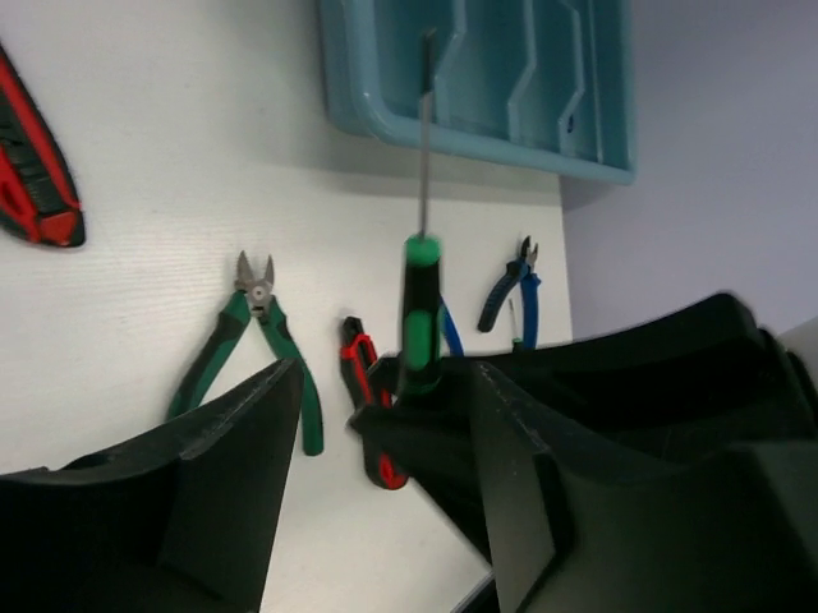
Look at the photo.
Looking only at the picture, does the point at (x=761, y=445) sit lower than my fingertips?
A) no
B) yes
B)
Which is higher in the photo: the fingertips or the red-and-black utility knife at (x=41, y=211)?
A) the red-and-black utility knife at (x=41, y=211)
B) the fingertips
A)
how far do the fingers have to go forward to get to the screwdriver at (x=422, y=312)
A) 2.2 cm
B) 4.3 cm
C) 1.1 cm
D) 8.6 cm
A)
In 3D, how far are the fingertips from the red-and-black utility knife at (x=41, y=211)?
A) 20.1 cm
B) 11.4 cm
A)
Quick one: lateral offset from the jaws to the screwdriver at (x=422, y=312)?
right: 1.1 cm
